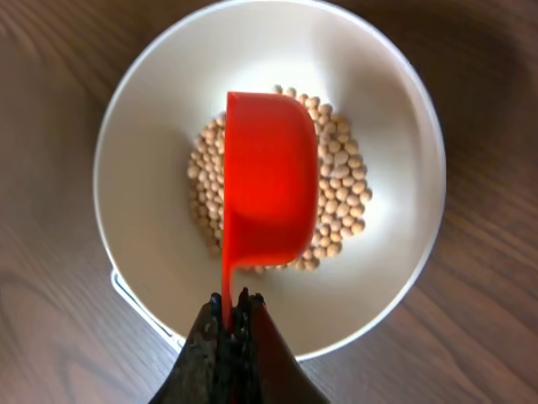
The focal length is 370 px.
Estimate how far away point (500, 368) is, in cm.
21.5
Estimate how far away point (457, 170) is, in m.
0.225
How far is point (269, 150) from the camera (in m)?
0.096
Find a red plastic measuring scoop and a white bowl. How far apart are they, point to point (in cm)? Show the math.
Red plastic measuring scoop: pixel (270, 149), depth ~ 9.7 cm
White bowl: pixel (260, 41), depth ~ 18.9 cm
Difference in the image plane ~ 6.7 cm
Depth difference = 18.9 - 9.7 = 9.2 cm
Straight-line distance = sqrt(difference in the image plane**2 + depth difference**2) = sqrt(6.7**2 + 9.2**2) = 11.4 cm
